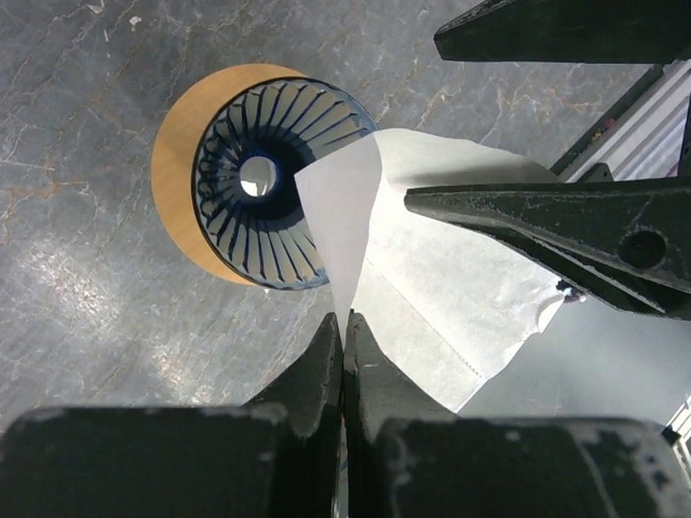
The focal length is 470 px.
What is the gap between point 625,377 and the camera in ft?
2.276

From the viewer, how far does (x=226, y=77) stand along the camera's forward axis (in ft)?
0.776

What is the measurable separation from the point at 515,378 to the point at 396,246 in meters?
0.506

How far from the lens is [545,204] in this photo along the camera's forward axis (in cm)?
10.8

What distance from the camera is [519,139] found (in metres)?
0.512

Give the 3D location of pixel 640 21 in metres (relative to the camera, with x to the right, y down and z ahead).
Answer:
(0.082, -0.066, 0.127)

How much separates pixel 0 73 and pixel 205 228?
233mm

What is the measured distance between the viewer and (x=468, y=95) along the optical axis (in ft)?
1.547

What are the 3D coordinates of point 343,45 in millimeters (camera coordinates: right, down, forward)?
(-1, -187, 407)

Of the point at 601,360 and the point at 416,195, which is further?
the point at 601,360

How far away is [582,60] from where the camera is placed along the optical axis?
0.149 m

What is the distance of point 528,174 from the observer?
135 mm

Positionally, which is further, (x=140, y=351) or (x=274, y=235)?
(x=140, y=351)

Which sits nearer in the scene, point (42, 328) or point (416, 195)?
point (416, 195)

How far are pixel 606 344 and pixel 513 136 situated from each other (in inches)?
13.79

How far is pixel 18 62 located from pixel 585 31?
348 mm

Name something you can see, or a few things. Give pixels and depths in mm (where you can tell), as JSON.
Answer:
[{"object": "coffee filter", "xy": [423, 281], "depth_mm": 156}, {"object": "dripper", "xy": [242, 232], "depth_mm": 237}, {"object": "orange-brown ring", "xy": [175, 162]}]

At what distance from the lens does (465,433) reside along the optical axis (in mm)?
32
